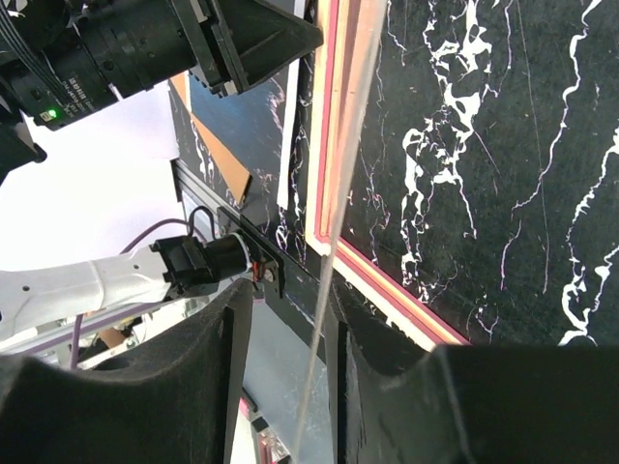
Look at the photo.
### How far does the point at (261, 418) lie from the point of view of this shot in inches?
35.3 in.

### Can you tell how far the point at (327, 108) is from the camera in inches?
Roughly 14.2 in.

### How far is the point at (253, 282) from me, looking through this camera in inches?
Around 26.5 in.

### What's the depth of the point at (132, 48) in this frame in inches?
10.1 in or so.

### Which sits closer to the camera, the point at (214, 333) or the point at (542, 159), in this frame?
The nearer one is the point at (214, 333).

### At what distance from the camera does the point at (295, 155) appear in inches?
The camera is 17.8 in from the point at (295, 155).

